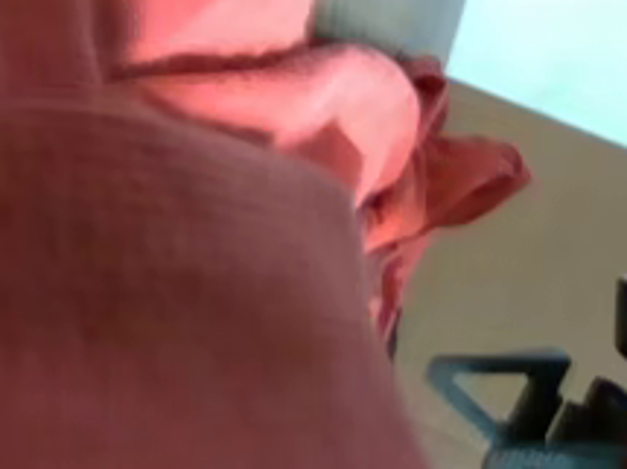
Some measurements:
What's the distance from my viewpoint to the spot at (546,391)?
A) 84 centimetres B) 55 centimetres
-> B
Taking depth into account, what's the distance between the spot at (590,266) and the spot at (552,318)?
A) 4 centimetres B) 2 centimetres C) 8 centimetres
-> C
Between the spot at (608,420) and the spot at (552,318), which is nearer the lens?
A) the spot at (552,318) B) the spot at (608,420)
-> B
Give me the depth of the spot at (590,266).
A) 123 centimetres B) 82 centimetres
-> A
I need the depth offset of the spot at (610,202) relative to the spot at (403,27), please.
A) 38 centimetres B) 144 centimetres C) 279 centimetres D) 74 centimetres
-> D
